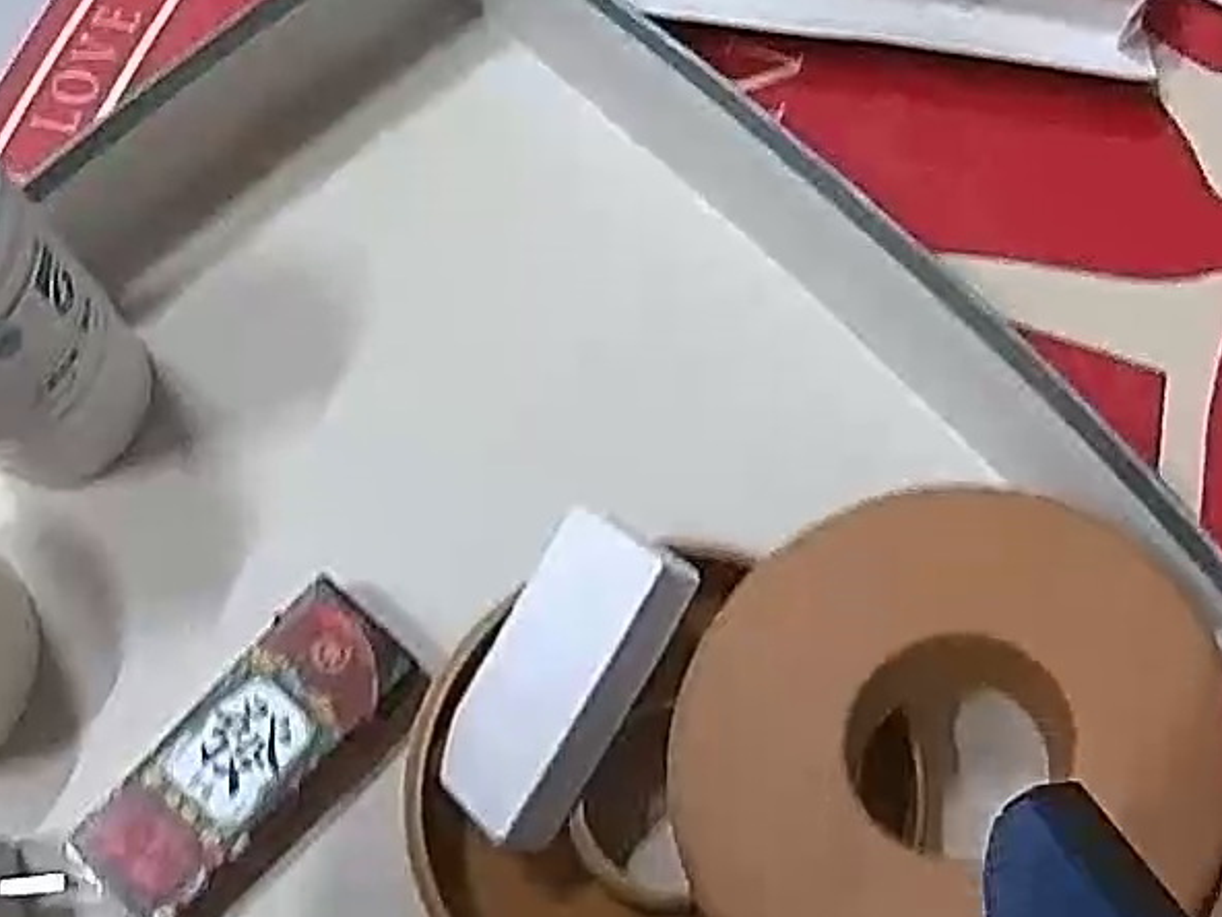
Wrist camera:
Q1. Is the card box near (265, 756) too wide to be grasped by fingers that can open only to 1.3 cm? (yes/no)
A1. yes

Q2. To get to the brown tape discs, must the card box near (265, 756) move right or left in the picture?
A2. right

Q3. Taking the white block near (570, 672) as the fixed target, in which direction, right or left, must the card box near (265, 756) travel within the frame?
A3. right

